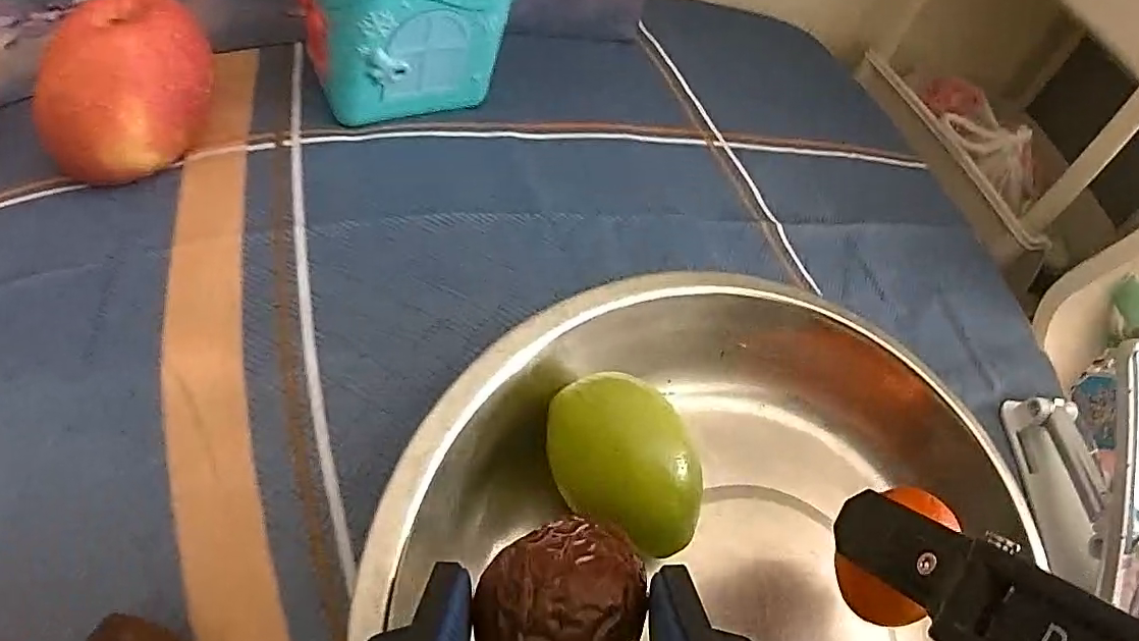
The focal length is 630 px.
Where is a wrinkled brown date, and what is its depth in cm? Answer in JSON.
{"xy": [560, 621], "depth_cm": 11.0}
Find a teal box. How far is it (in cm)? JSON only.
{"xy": [405, 14], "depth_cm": 18.5}
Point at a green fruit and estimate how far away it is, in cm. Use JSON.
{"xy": [625, 463], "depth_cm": 15.2}
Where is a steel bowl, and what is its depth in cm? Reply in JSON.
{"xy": [747, 330], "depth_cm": 19.2}
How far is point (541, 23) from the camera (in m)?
0.280
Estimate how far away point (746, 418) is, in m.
0.199
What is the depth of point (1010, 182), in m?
0.353
